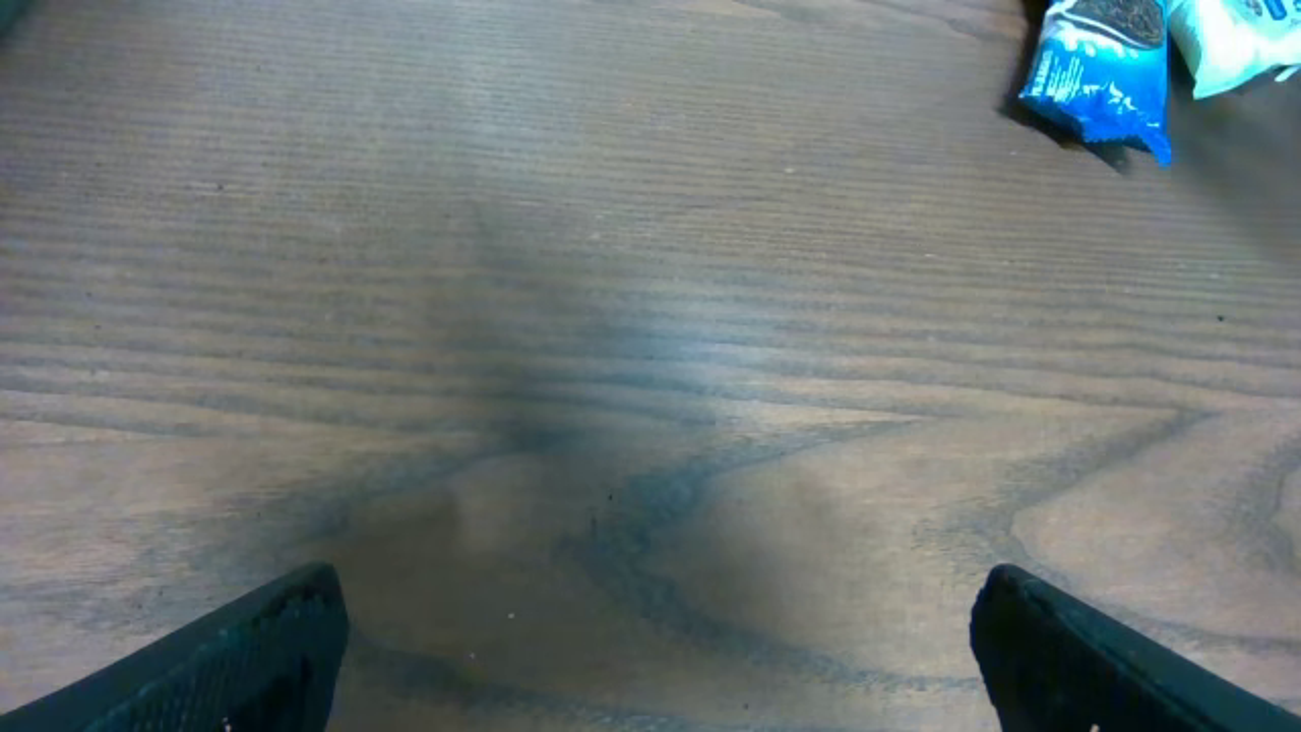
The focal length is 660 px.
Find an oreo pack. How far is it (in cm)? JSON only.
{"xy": [1100, 82], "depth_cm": 26.4}
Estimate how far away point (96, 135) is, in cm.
20.2
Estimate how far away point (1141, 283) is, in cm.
24.8
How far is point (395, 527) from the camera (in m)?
0.169
